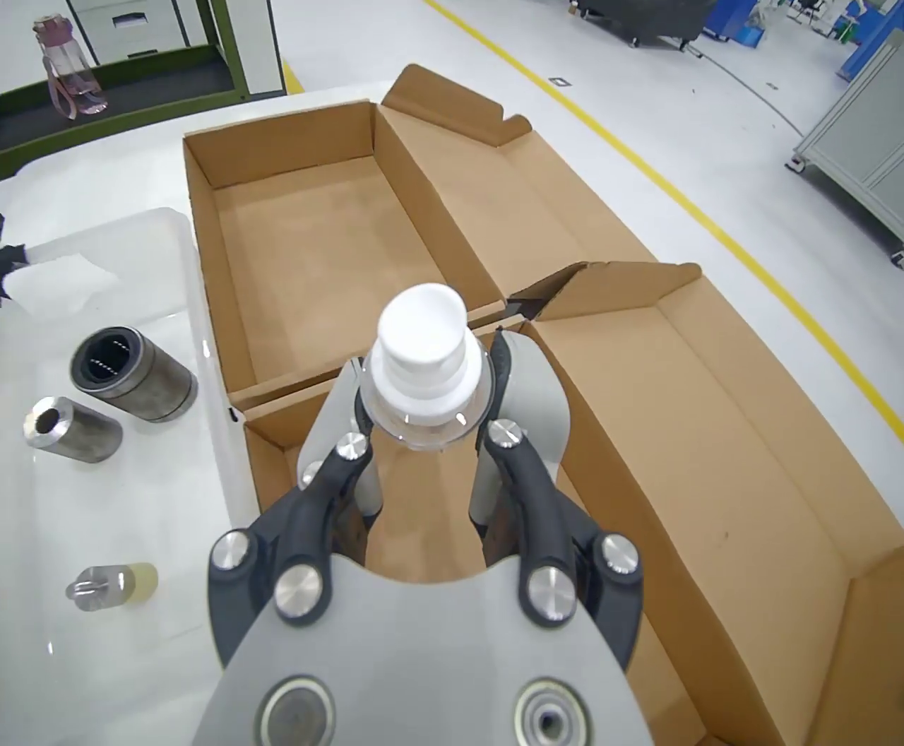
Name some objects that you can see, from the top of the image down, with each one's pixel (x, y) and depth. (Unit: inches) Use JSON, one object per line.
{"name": "blue bin", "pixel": [747, 36], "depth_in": 147.5}
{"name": "metal cylindrical bearing", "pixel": [119, 366], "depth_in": 9.7}
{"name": "brown cardboard box", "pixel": [752, 523], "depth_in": 9.3}
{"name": "small bottle with yellow liquid", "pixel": [96, 588], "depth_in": 7.1}

